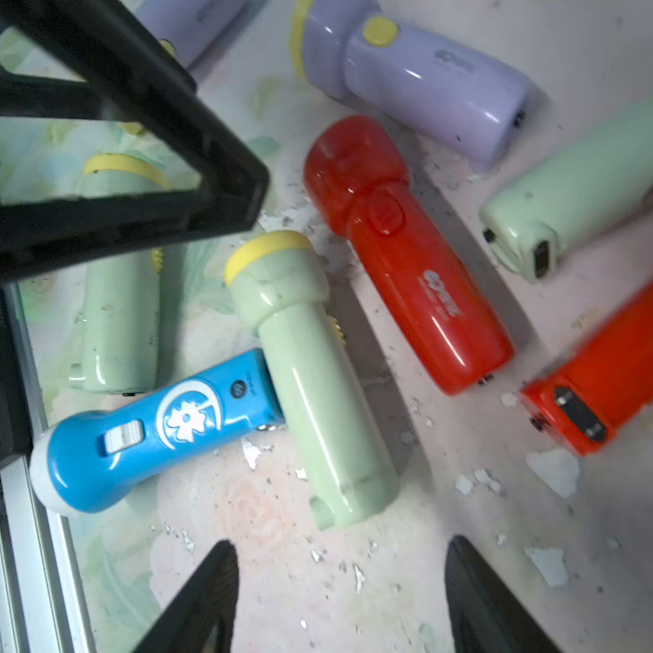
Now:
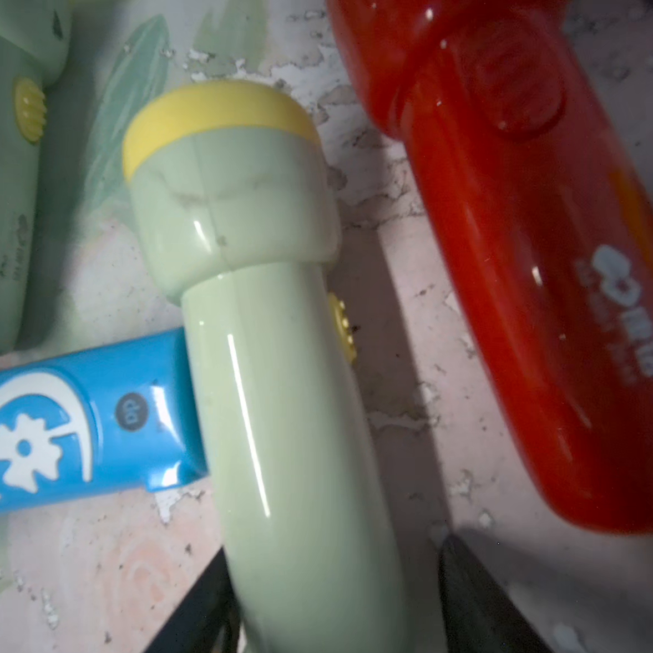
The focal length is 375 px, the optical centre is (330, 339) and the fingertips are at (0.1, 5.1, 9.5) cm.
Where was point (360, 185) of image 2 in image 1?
[336, 262]
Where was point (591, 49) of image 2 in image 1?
[439, 176]
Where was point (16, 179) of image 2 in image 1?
[153, 293]
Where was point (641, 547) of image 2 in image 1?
[508, 417]
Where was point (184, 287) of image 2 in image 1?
[259, 324]
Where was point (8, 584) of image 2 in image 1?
[159, 532]
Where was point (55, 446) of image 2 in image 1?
[202, 414]
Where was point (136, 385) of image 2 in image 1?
[238, 376]
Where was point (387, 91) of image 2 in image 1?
[337, 220]
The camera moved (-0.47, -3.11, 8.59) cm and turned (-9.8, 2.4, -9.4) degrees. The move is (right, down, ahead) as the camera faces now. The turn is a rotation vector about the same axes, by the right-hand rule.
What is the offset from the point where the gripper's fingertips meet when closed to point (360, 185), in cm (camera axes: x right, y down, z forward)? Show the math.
Match in image 1: (336, 262)
Lens distortion: small, but non-square pixels can throw off triangulation
Depth ≈ 11.0 cm
Right of the camera ≈ 0.9 cm
Down from the camera ≈ -4.2 cm
From the fingertips = (right, down, depth) − fingertips = (0.9, -4.2, 11.0) − (0.1, 5.1, 9.5) = (0.8, -9.3, 1.5) cm
Between the fingers? no
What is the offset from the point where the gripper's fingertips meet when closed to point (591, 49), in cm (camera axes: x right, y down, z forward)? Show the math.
Match in image 1: (439, 176)
Lens distortion: small
Without the rotation = (439, 176) rotated by (9.8, -2.4, 9.4) degrees = (464, 117)
Disparity in x = 464 − 591 = -127 px
Pixels from centre = 464 − 330 = 134 px
Depth = (focal length × move right − pixels from centre × move ahead) / disparity = (375 × (-0.47) − 134 × 8.59) / (-127) = (-176.25 − 1151.06) / (-127) = -1327.31 / (-127) = 10.5 cm
Right of the camera ≈ 7.3 cm
Down from the camera ≈ -7.6 cm
From the fingertips = (right, down, depth) − fingertips = (7.3, -7.6, 10.5) − (0.1, 5.1, 9.5) = (7.2, -12.7, 1.0) cm
Between the fingers? no
